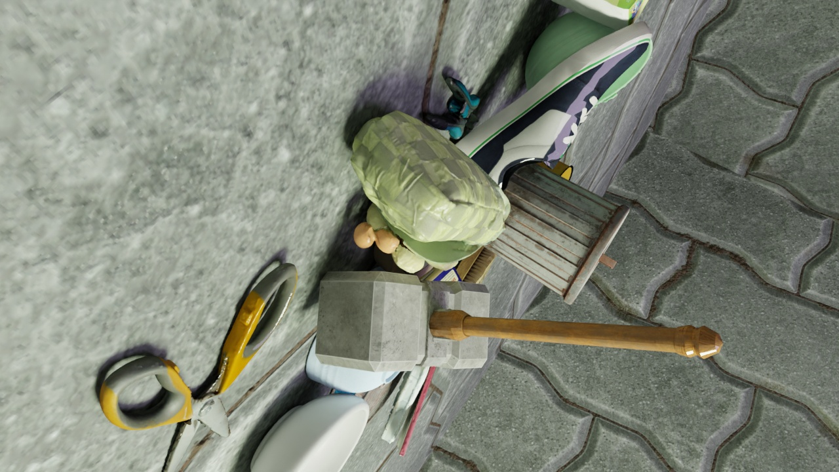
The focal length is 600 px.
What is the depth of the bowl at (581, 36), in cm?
71.3
